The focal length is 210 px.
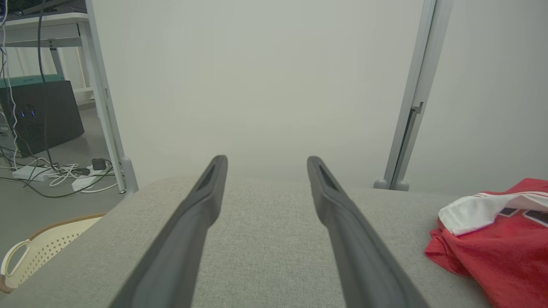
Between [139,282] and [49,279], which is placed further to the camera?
[49,279]

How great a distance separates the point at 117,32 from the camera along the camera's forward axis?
2.071ft

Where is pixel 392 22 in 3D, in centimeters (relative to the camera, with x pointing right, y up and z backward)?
(30.8, 32.9, -53.2)

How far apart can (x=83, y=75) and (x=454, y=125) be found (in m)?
3.253

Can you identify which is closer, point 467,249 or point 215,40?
point 467,249

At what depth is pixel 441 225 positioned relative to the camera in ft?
0.894

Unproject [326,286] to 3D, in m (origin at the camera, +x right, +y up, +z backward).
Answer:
(0.056, -0.149, -0.223)

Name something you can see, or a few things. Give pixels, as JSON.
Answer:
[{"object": "pale basket", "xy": [38, 253]}]

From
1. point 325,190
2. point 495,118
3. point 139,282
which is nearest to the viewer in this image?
point 139,282

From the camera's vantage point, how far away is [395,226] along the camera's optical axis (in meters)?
0.310

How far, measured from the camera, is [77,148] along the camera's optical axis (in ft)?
4.588

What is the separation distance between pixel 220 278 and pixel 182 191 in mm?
219

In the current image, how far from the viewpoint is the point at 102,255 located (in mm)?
262

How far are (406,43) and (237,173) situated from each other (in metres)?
0.640

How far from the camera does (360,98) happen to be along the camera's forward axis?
61.1 cm

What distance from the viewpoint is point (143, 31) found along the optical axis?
622 millimetres

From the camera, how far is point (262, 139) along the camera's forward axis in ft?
2.294

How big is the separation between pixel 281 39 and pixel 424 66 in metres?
0.398
